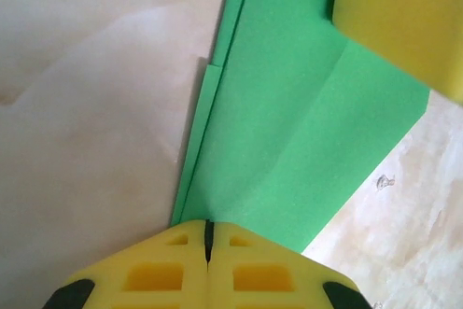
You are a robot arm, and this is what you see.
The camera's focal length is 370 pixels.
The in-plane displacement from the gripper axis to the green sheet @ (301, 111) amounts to 1.0 inches to the right and 1.0 inches up.
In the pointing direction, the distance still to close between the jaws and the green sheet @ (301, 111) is 1.0 inches.
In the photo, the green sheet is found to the right of the gripper.
